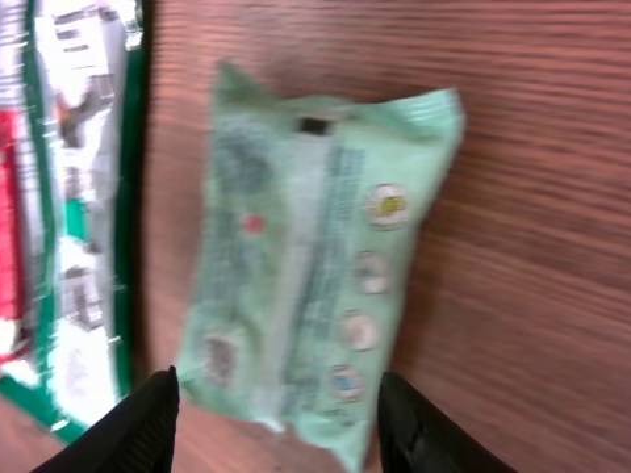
The spot at (x=288, y=193) closer than 100 mm to the lens?
A: No
B: Yes
Answer: A
Tell me the distance from the viewpoint to the spot at (x=494, y=390).
A: 198 mm
B: 299 mm
C: 132 mm
D: 451 mm
Answer: C
Is the spot at (x=16, y=120) more remote from the camera than the spot at (x=260, y=385)?
A: No
B: Yes
Answer: B
how far away is the spot at (x=232, y=423) from the camera in this shot
A: 187 mm
B: 311 mm
C: 68 mm
D: 113 mm
Answer: A
